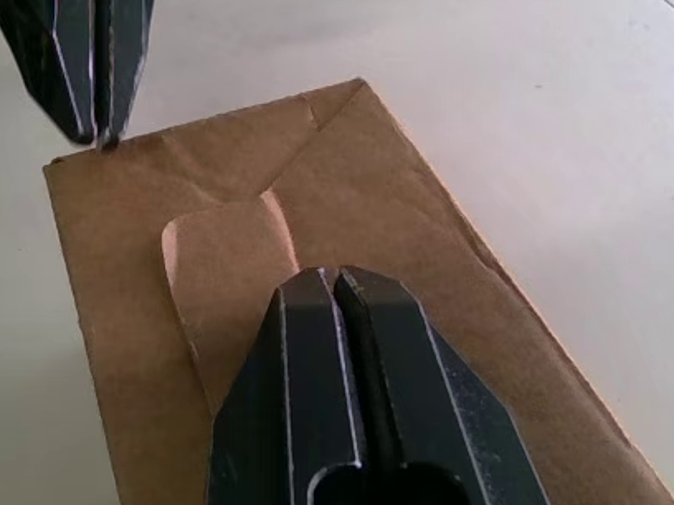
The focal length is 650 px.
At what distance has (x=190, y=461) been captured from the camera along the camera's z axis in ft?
0.291

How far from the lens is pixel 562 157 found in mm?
236

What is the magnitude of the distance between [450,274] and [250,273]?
3.3cm

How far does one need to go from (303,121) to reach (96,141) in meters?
0.041

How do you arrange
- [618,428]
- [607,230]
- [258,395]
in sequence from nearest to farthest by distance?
[258,395] < [618,428] < [607,230]

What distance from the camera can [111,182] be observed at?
11.8 centimetres

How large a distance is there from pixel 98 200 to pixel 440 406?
0.251ft

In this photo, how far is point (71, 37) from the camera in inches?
4.32

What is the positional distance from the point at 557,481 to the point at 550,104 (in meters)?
0.191

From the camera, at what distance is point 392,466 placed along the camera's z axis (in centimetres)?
6.1

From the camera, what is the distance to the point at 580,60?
27.1 centimetres

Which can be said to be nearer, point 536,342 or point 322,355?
point 322,355

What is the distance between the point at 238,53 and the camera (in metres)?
0.238

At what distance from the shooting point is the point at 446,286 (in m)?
0.110

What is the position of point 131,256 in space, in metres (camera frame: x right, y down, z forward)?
(-0.035, 0.001, 0.110)

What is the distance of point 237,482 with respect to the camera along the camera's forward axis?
60mm

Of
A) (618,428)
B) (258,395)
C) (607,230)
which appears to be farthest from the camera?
(607,230)

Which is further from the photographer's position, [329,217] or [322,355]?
[329,217]

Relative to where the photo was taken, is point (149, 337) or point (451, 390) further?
point (149, 337)

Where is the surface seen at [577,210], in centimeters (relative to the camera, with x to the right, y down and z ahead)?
(7.9, -1.4, 22.2)

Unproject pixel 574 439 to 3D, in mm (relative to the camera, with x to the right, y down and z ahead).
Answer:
(32, 26, 92)

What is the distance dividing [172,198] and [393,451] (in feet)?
0.237

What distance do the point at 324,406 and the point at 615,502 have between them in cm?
4.6
